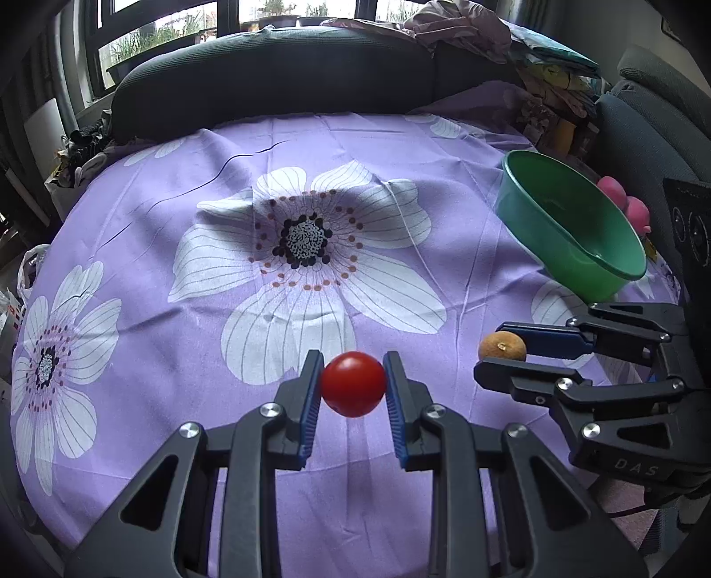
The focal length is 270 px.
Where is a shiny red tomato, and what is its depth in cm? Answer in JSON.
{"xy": [354, 380], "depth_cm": 10.0}
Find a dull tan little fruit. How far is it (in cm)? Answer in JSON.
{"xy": [502, 344], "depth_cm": 12.2}
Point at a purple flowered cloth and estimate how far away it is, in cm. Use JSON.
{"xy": [208, 259], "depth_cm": 18.9}
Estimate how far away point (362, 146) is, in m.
0.355
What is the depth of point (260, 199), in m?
0.224
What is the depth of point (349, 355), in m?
0.109
